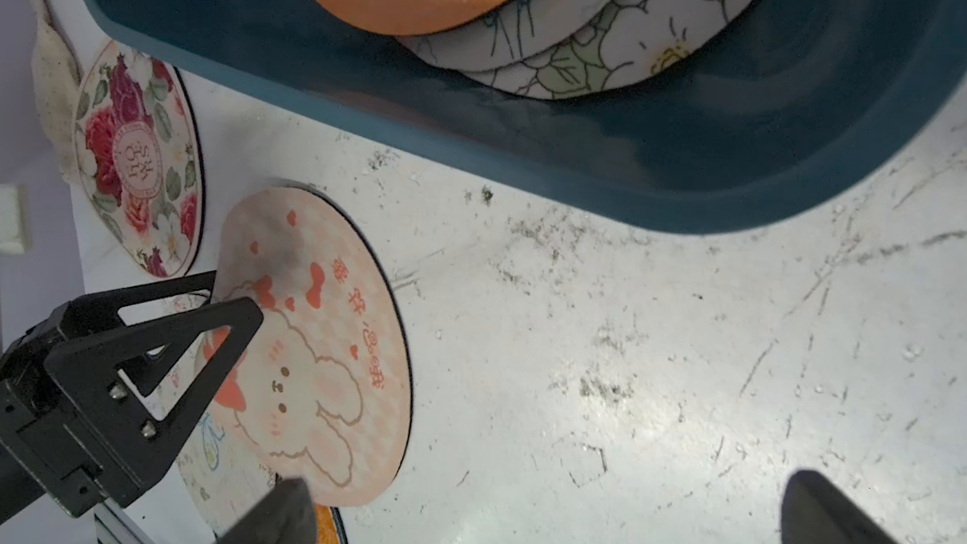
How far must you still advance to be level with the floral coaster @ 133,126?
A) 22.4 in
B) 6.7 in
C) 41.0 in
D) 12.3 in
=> D
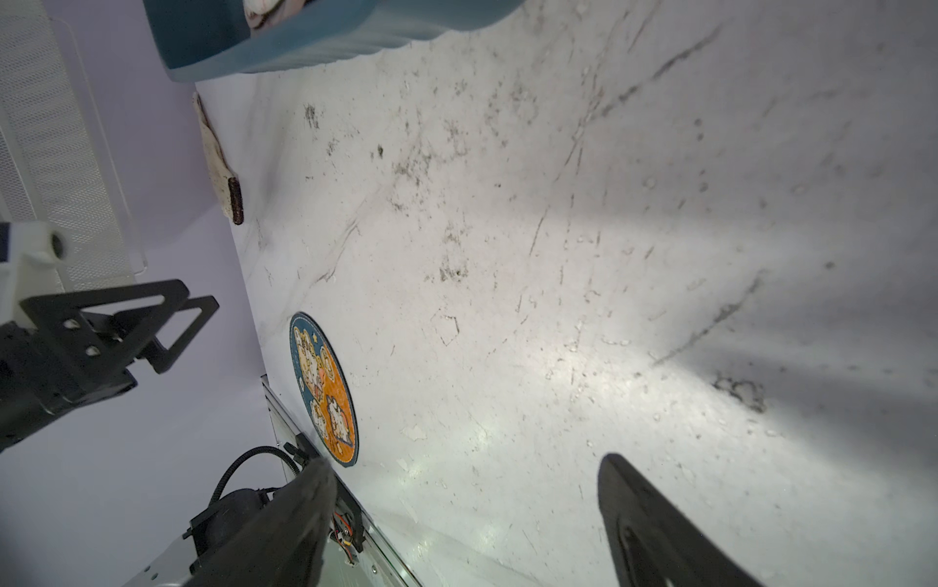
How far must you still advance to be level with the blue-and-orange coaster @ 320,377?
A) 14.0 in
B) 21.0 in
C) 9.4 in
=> C
